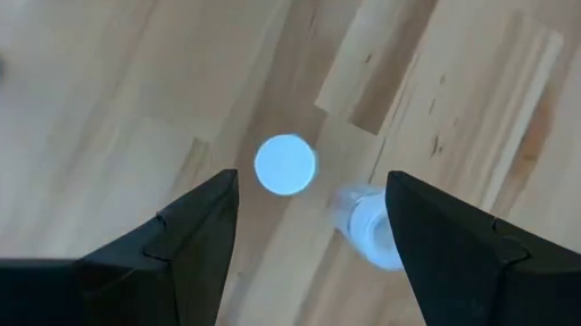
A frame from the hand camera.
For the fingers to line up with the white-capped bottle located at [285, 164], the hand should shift 1.0 cm to the left.
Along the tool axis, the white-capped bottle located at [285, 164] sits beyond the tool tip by 4.9 cm.
